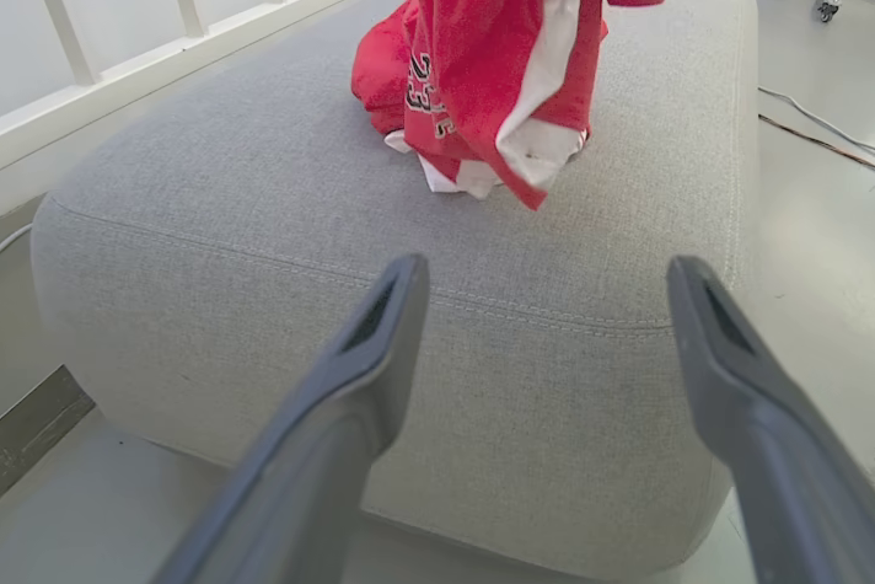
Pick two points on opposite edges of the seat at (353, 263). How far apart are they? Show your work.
Physical size ≈ 50.9 cm
Edges: (31, 263), (751, 263)
Size in the image = 751 - 31 = 720 px
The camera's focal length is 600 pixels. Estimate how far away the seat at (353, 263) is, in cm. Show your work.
Distance = focal length * physical size / size in the image = 600 * 50.9 / 720 = 42.4 cm
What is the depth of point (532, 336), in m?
0.342
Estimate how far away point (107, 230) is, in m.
0.399
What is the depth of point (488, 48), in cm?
26.8
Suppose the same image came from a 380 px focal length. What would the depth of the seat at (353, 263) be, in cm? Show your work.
Distance = focal length * physical size / size in the image = 380 * 50.9 / 720 = 26.9 cm
